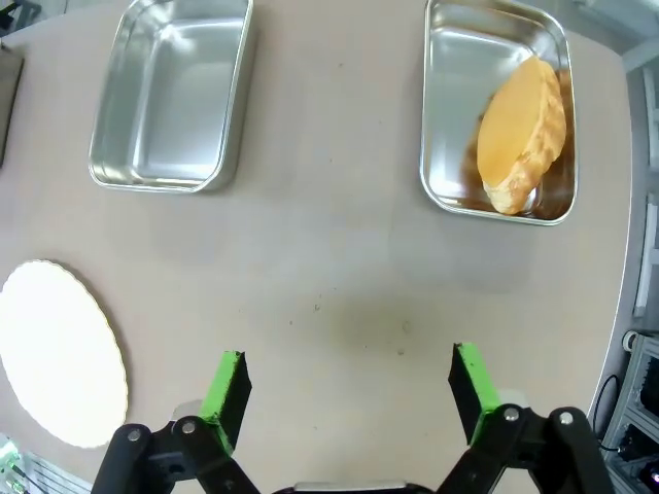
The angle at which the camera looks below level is 85°.
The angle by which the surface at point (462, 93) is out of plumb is 89°.
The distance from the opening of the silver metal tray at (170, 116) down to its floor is 5.4 centimetres.
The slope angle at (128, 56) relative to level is 81°.
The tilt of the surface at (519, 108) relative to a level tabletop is 63°.
